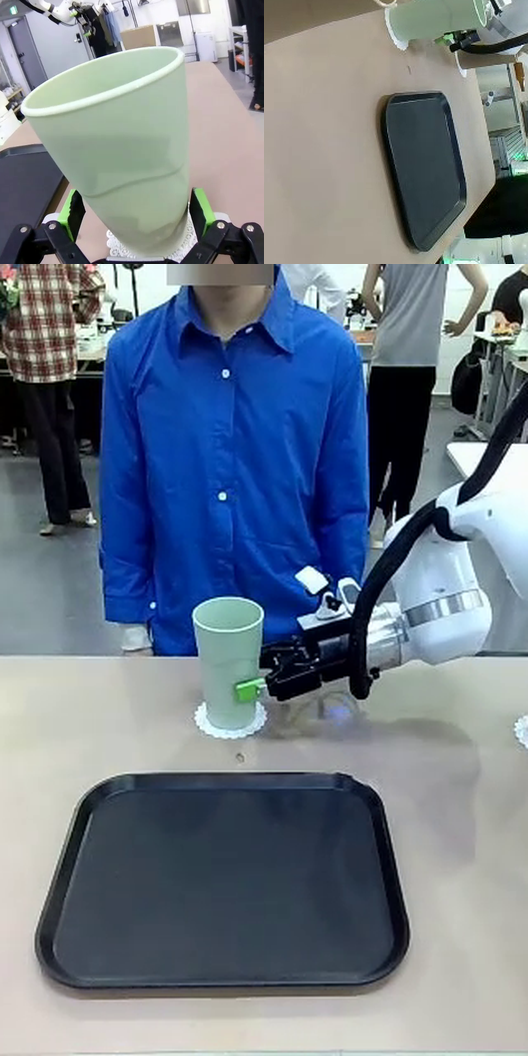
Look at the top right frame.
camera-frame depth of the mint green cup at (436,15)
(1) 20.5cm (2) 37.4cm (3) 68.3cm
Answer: (3)
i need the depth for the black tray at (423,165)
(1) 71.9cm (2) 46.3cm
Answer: (1)
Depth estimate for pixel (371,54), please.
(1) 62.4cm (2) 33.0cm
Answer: (1)
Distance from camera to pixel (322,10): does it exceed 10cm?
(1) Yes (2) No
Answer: (1)
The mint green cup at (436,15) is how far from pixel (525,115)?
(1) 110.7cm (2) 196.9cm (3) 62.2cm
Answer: (2)
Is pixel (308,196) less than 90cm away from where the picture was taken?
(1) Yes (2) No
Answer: (1)
